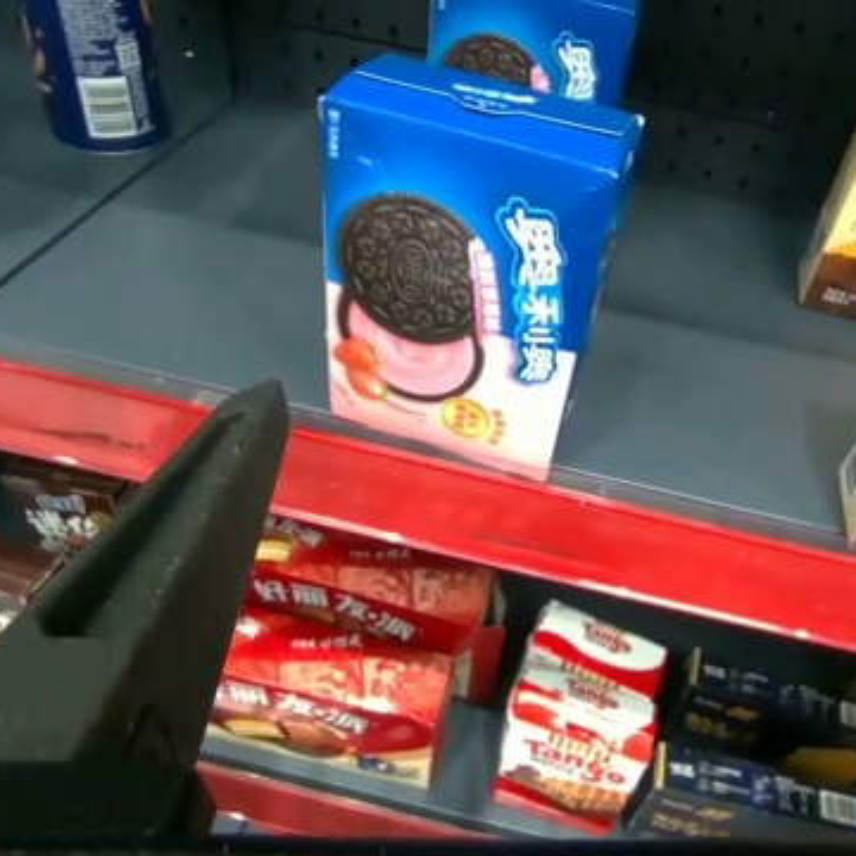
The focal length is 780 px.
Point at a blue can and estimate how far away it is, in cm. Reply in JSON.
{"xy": [89, 36], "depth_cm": 42.7}
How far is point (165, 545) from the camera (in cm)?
8.4
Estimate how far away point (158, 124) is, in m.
0.47
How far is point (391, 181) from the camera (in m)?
0.26
